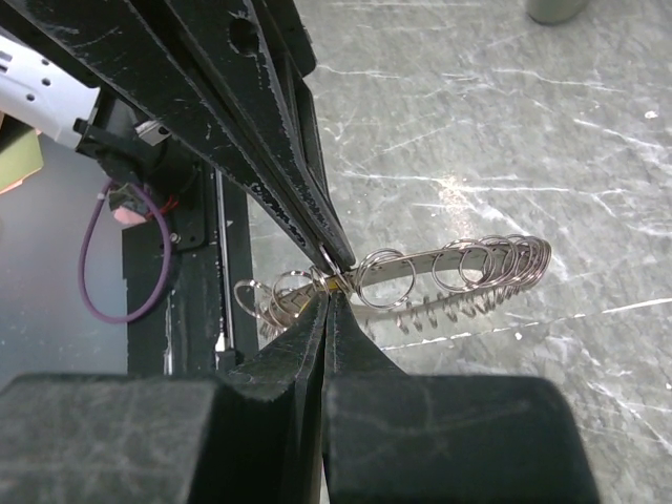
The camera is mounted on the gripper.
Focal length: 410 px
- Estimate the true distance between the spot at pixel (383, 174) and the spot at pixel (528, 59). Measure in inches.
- 8.1 in
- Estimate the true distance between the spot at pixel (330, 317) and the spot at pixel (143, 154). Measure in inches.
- 14.1 in
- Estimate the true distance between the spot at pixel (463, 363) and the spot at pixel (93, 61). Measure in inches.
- 14.3 in
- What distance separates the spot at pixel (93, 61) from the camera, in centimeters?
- 10.0 cm
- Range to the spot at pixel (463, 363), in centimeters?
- 38.2 cm
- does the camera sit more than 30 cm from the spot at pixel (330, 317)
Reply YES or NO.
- NO
